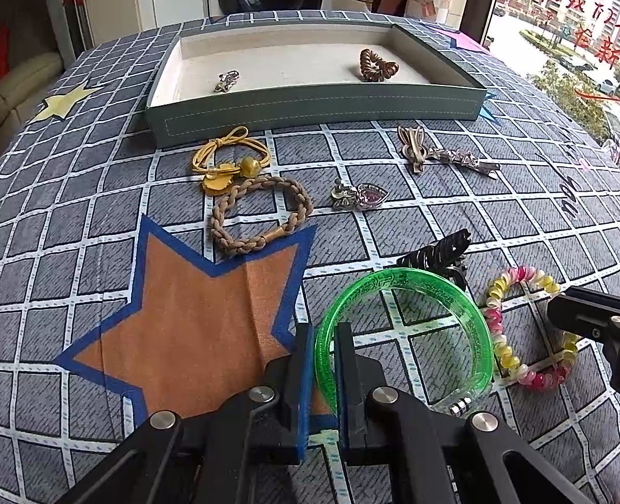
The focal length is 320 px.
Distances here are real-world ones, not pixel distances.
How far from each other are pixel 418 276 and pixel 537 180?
180 millimetres

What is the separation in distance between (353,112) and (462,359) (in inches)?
7.61

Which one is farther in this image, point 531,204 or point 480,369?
point 531,204

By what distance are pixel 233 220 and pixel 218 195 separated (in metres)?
0.024

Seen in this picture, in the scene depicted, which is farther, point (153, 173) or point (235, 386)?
point (153, 173)

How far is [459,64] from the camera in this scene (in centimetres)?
36.1

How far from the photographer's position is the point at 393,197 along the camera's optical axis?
0.193 m

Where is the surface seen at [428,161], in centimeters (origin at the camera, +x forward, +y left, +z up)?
(21.7, -8.7, 6.7)

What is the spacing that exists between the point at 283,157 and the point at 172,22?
1.515m

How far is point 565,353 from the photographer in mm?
130

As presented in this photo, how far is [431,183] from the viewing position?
20.3 centimetres

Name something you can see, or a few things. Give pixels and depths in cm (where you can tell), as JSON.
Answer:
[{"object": "clear green bangle", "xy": [455, 310]}, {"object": "brown spiral hair tie", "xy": [375, 67]}, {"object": "heart brooch", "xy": [363, 195], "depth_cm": 18.5}, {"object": "yellow hair tie", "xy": [229, 160]}, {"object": "star hair clip", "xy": [445, 154], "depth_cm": 21.3}, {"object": "braided tan bracelet", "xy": [259, 217]}]

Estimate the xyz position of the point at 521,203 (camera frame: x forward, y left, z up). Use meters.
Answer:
(0.197, -0.156, 0.036)

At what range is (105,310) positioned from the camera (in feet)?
0.459

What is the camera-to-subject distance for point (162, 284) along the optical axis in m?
0.151

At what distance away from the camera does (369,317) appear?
0.478 ft

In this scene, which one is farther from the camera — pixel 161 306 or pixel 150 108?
pixel 150 108

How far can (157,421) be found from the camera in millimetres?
63
